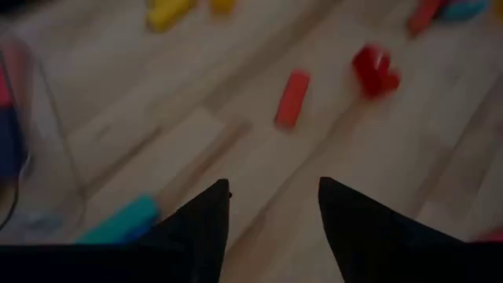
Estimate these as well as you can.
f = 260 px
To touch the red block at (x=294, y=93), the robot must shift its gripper 39 mm to the right, 7 mm up and 214 mm forward.
